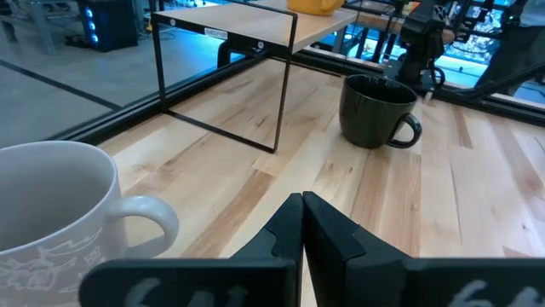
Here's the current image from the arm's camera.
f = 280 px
Stretching a string straight from the camera to each, which of the black mug at (374, 111) or the grey-white mug at (51, 212) needs more string?
Options: the black mug | the grey-white mug
the black mug
If the black mug at (374, 111) got shoved away from the grey-white mug at (51, 212), would it move to the right from the camera's view?
Options: yes | no
yes
Which side should I shove the black mug at (374, 111) from, left or right, so it slides out of the frame across the more distant side edge?
Options: left | right
right
